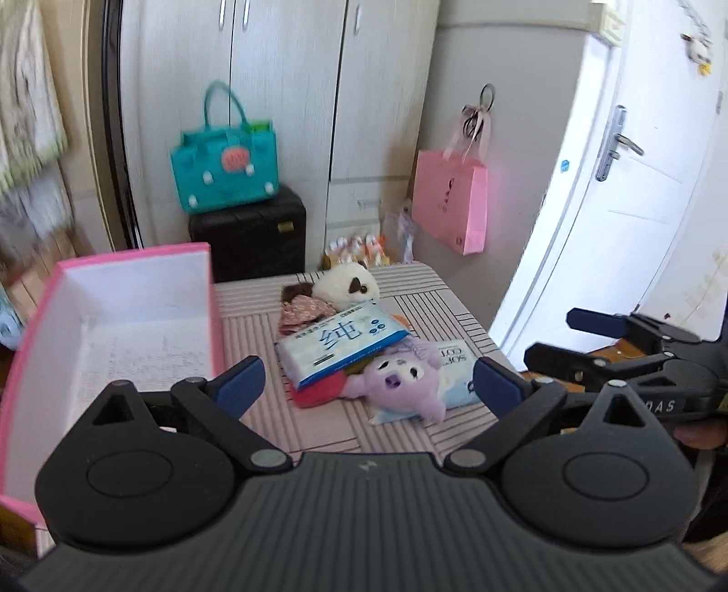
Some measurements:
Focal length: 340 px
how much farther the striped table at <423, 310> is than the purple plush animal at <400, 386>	7 inches.
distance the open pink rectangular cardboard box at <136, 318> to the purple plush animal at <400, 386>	13 inches.
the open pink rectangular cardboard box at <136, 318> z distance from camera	14 inches.
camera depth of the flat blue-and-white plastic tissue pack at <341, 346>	13 inches.
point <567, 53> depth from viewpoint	22 inches.
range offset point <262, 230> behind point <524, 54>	11 inches.
